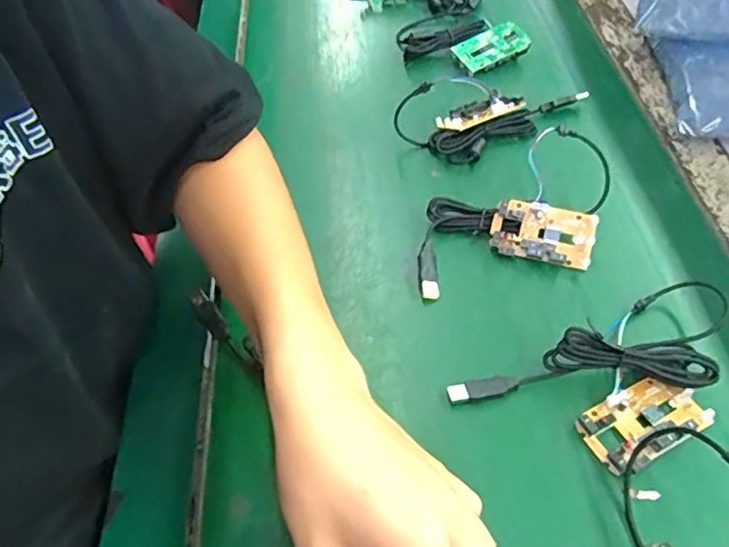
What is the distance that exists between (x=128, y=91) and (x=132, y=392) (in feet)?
0.683

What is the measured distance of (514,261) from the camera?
18.79 inches

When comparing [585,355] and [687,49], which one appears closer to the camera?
[585,355]

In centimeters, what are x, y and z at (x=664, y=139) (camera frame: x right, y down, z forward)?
(28.7, -12.8, 56.5)

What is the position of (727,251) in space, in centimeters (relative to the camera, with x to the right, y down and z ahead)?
(29.1, -1.8, 47.4)

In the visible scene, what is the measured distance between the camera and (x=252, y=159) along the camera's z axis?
1.271 ft

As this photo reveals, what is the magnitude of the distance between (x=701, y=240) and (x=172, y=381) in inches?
16.96

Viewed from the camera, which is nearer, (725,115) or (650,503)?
(650,503)

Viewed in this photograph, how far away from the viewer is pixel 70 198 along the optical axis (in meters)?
0.306

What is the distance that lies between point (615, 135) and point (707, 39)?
0.151 meters

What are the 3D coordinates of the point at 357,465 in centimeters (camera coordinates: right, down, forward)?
(-0.3, 9.0, 27.6)

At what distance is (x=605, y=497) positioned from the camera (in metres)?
0.359

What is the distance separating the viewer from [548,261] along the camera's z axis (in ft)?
1.543

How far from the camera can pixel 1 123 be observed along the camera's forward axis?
10.15 inches

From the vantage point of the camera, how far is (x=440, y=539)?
267mm

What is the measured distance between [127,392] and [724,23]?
65.8 centimetres

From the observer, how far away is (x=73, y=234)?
1.021 ft

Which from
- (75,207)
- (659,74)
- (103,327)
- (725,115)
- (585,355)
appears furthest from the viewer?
(659,74)

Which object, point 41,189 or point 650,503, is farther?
point 650,503

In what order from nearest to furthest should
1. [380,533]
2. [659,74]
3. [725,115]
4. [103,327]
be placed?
1. [380,533]
2. [103,327]
3. [725,115]
4. [659,74]

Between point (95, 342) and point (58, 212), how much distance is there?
3.33 inches

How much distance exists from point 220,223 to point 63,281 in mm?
92

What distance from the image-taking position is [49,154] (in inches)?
11.14
